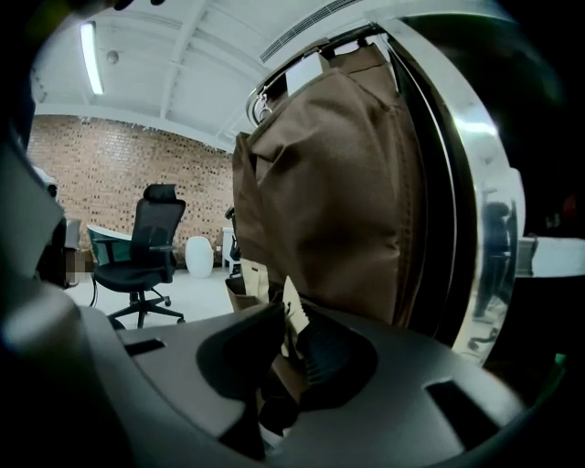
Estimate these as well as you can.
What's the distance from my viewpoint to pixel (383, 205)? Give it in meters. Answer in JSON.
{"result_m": 0.063}
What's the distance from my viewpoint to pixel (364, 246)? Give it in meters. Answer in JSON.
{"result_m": 0.074}
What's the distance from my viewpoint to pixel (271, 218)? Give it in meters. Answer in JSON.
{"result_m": 0.117}
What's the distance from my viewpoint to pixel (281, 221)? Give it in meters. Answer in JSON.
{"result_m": 0.105}
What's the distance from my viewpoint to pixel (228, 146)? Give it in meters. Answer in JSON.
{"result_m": 2.460}
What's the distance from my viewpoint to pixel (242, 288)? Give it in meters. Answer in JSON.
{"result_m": 0.208}
